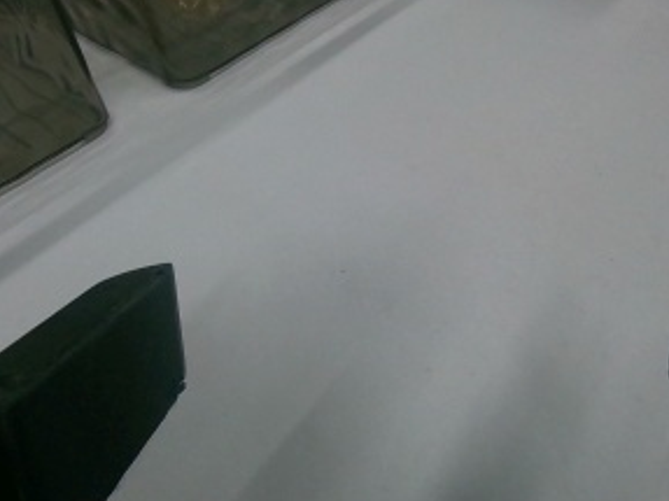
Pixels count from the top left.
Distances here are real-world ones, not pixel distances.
**What is the direct line distance between the spot at (203, 357) and the spot at (350, 383)?**
4.1 cm

**Given the spot at (3, 64) and the spot at (637, 399), return the one farther from the camera.**
the spot at (3, 64)

**Work out how far the spot at (362, 273) is from the spot at (637, 399).**
8.5 cm

**Depth reading at the spot at (229, 495)?**
12.0 cm

**What's the camera depth reading for the spot at (350, 383)?**
13.6 cm

**please estimate depth for the spot at (129, 131)**
19.7 cm

**how far apart the spot at (3, 64) and the spot at (229, 495)**
13.9 cm

